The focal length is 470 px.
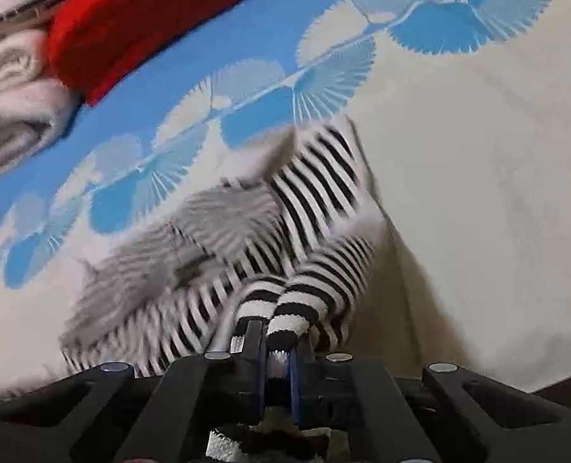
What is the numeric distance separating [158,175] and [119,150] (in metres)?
0.208

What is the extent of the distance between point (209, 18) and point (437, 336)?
972mm

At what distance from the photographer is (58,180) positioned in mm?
1011

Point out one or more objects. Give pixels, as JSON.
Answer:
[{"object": "garment", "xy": [258, 235]}]

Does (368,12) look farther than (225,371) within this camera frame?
Yes

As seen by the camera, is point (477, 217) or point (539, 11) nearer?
point (477, 217)

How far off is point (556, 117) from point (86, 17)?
1.012m

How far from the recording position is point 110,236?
73.2 centimetres

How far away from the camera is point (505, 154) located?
0.416 m

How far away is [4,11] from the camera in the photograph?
3.348ft

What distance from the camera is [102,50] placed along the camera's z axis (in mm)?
1061

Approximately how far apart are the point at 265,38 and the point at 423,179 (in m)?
0.521

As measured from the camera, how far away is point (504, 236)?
374 mm

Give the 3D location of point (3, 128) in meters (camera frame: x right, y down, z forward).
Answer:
(-0.810, -0.294, 1.168)

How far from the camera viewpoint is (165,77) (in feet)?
3.271

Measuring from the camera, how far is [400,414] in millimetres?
73

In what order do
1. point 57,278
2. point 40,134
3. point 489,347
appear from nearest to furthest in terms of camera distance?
point 489,347 → point 57,278 → point 40,134

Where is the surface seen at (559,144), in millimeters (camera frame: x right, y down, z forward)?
(258, -82, 387)
